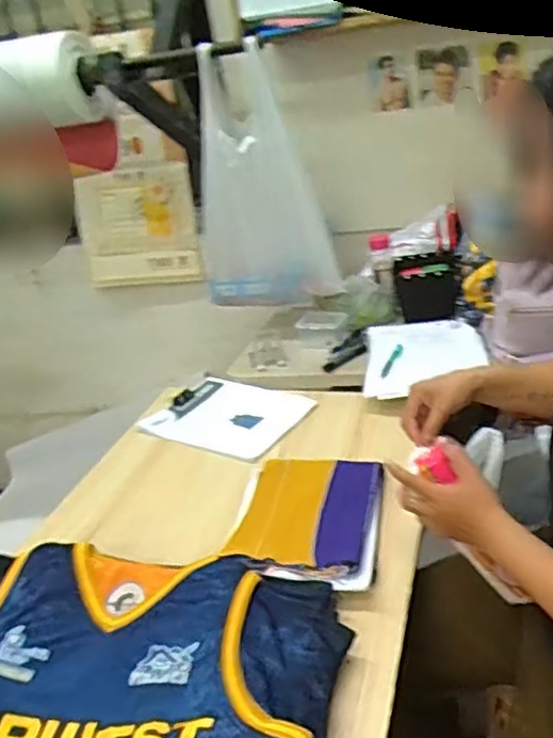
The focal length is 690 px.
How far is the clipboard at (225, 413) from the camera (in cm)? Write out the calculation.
Opposite edges: (136, 425), (315, 402)
Real span ~ 35.8 cm
Span in the image = sqrt((315 - 136)**2 + (425 - 402)**2) = 180 px
Depth = focal length * real span / span in the image = 690 * 35.8 / 180 = 137.2 cm
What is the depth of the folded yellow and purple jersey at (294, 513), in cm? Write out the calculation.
Opposite edges: (223, 551), (381, 463)
Real span ~ 27.4 cm
Span in the image = sqrt((381 - 223)**2 + (551 - 463)**2) = 181 px
Depth = focal length * real span / span in the image = 690 * 27.4 / 181 = 104.5 cm
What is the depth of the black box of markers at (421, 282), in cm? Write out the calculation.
Opposite edges: (427, 252), (427, 322)
Real span ~ 16.2 cm
Span in the image = 322 - 252 = 70 px
Depth = focal length * real span / span in the image = 690 * 16.2 / 70 = 159.7 cm
